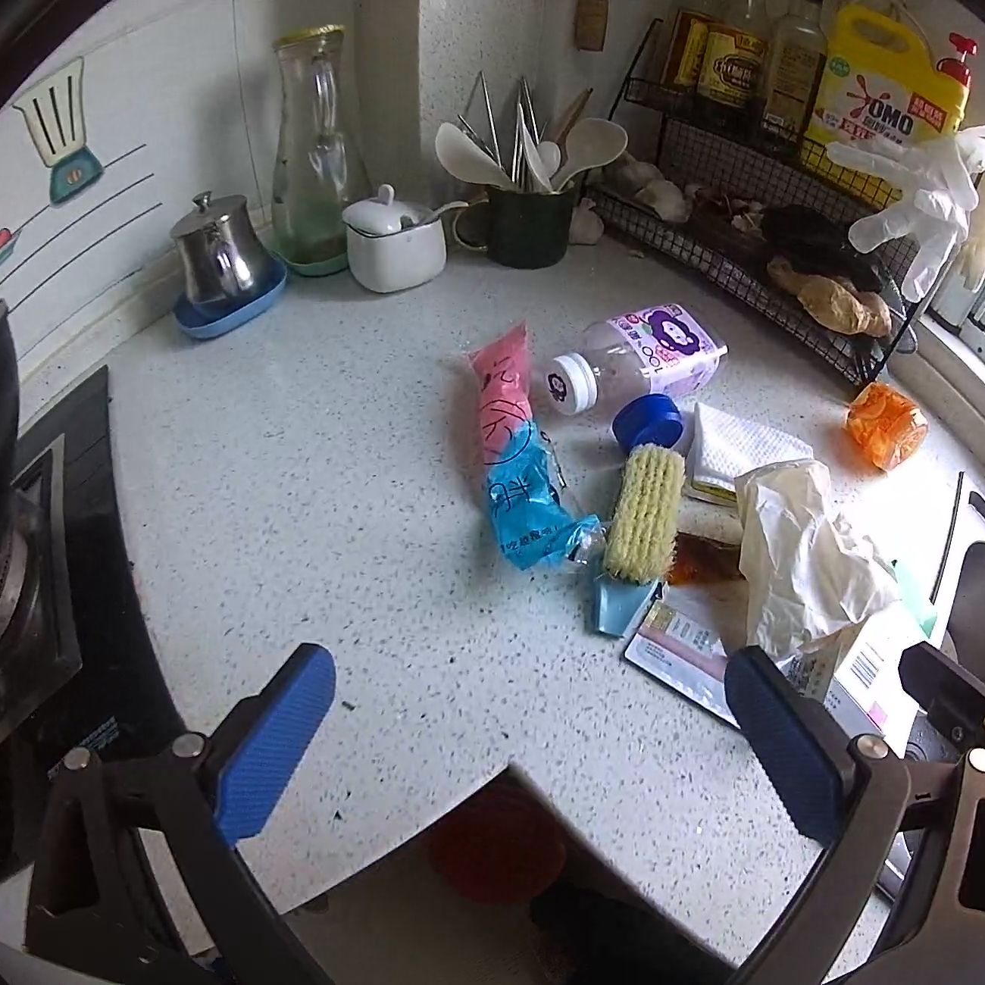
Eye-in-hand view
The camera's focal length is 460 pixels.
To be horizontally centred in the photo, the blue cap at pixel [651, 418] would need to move left.
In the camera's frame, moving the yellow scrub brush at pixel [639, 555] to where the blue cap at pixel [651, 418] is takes 1.7 centimeters right, 7.6 centimeters up and 3.4 centimeters forward.
